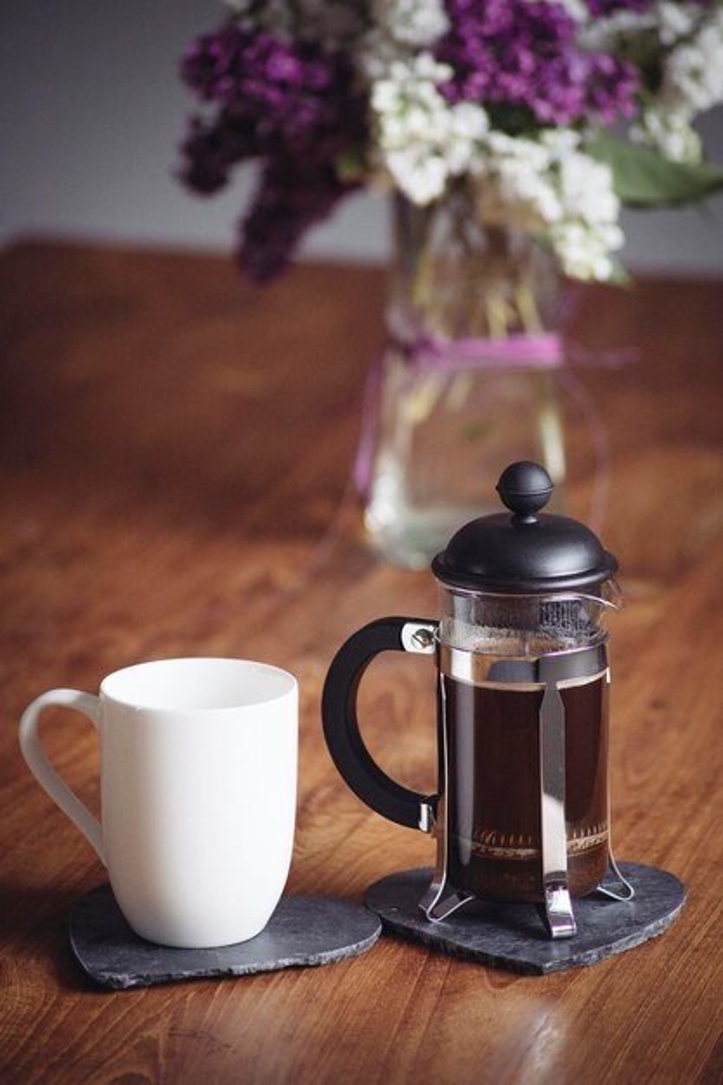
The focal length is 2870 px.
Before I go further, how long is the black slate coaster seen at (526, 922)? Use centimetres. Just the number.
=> 11.6
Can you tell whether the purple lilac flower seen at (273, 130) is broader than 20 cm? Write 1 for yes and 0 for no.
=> 0
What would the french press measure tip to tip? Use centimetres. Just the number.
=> 16.9
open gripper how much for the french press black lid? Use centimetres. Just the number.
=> 6.2
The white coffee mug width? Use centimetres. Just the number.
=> 10.9
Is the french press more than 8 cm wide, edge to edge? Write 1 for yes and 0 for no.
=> 1
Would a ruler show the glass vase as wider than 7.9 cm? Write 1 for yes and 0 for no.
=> 1
